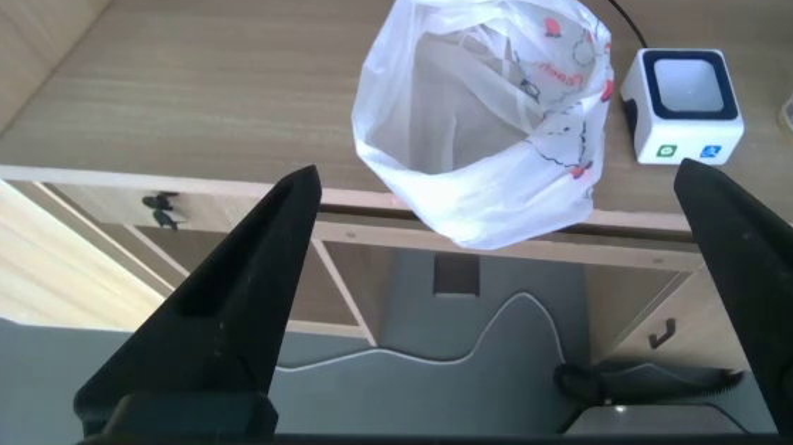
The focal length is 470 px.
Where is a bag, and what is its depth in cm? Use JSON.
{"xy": [483, 99], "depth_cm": 53.1}
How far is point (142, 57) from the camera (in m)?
0.577
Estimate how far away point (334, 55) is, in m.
0.582
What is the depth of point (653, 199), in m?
0.471
